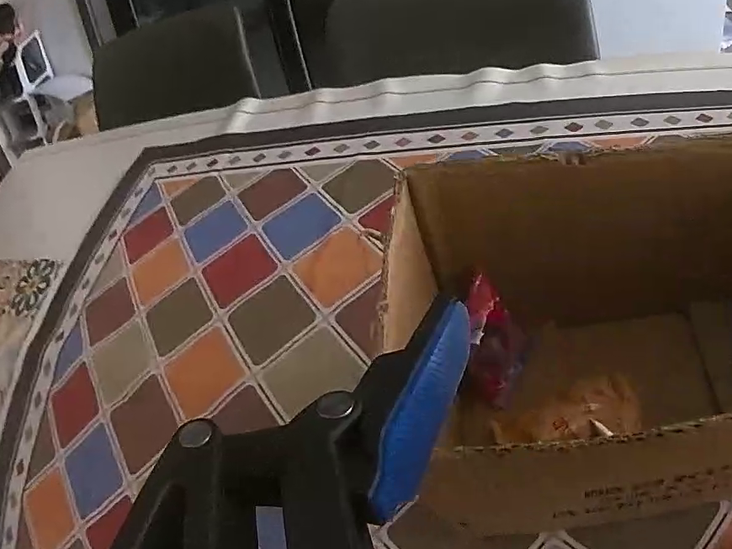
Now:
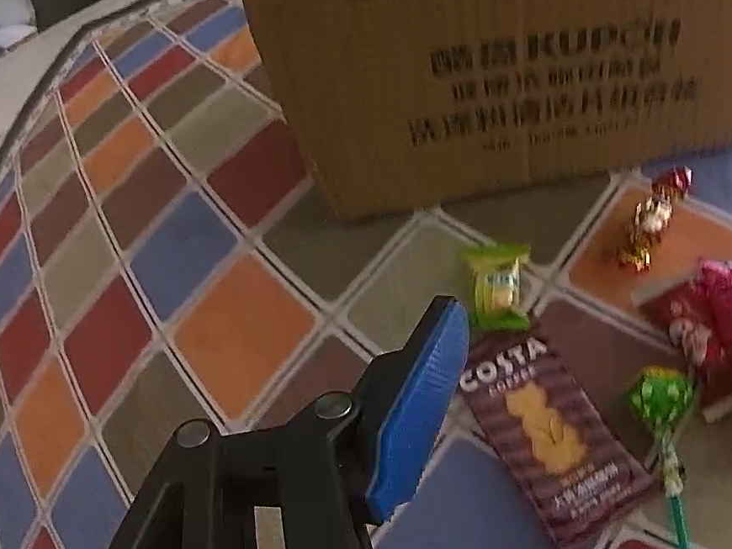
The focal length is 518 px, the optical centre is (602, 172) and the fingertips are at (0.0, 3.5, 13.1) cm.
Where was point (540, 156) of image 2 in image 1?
[665, 509]
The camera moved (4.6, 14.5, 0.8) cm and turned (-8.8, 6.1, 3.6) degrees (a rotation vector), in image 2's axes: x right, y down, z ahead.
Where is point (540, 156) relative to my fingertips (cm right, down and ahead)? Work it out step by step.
In image 1: (665, 509)
Lens distortion: too large to triangulate
Depth ≈ 24.7 cm
Right of the camera = (x - centre x) * depth / focal length = (540 - 602) * 24.7 / 518 = -3.0 cm
Down from the camera = (y - centre y) * depth / focal length = (156 - 172) * 24.7 / 518 = -0.8 cm
Offset = (right, down, depth) - fingertips = (-3.0, -0.8, 24.7) - (0.0, 3.5, 13.1) = (-3.0, -4.3, 11.6) cm
Would closing now pinch that exact spot? no
